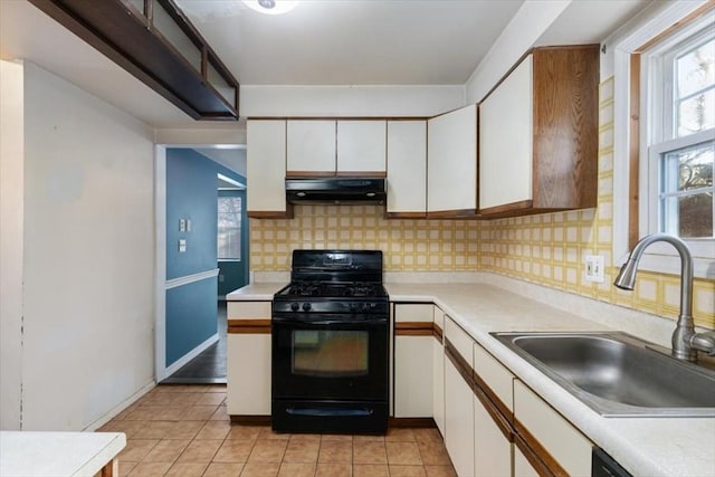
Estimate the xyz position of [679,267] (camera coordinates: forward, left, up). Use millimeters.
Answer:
(1174, -1092, -98)

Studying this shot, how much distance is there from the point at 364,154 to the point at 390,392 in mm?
1657

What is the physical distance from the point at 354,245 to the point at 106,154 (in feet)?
6.29

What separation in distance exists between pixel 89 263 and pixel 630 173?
3067 mm

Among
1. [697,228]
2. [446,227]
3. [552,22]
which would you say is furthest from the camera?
[446,227]

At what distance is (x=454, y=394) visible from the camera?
1821 millimetres

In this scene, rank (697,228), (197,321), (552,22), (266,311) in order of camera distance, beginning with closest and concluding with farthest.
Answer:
(697,228), (552,22), (266,311), (197,321)

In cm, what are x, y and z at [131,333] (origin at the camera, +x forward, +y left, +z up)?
(273, 178, -75)

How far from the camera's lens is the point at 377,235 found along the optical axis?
9.38 feet

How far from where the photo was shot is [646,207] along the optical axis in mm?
1371

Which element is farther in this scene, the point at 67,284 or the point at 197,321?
the point at 197,321

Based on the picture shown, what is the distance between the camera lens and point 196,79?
1.97 metres

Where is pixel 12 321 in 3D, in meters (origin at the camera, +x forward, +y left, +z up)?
(1.85, 1.84, -0.44)

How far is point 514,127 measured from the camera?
173 centimetres

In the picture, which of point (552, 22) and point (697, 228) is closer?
point (697, 228)

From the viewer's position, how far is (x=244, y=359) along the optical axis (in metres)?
2.33

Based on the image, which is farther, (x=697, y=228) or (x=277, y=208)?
(x=277, y=208)

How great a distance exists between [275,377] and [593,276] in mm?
1886

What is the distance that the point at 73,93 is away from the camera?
2168 millimetres

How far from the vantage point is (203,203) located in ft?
13.2

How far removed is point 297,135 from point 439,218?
1.20 meters

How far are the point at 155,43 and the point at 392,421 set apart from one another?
2.53 metres

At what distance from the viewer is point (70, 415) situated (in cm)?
213
